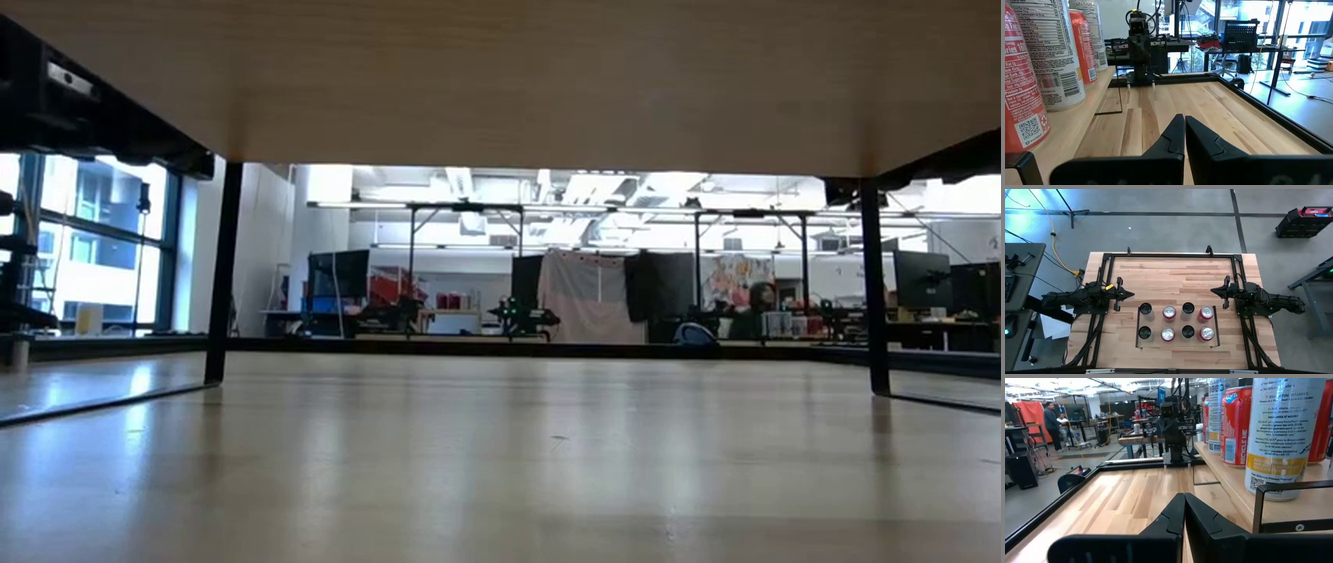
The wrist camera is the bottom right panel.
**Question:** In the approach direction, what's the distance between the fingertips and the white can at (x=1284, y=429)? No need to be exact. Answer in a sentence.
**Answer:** For the fingertips to be even with the white can at (x=1284, y=429), the arm must advance 6 cm.

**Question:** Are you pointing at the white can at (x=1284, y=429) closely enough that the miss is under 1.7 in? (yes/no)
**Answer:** no

